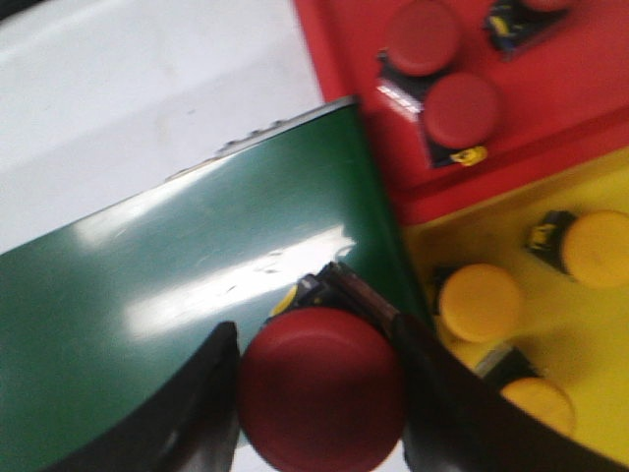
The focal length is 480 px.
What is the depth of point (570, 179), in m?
0.30
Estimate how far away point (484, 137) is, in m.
0.24
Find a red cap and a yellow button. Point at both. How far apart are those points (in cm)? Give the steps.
Red cap: at (425, 29), depth ≈ 24.3 cm
Yellow button: at (482, 299), depth ≈ 23.6 cm
Gap across the image ≈ 13.6 cm
Depth gap = 24.3 - 23.6 = 0.7 cm
Straight-line distance = √(gap across the image² + depth gap²) = √(13.6² + 0.7²) = 13.6 cm
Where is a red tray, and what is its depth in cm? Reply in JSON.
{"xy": [564, 88], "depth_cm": 30.5}
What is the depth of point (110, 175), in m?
0.35
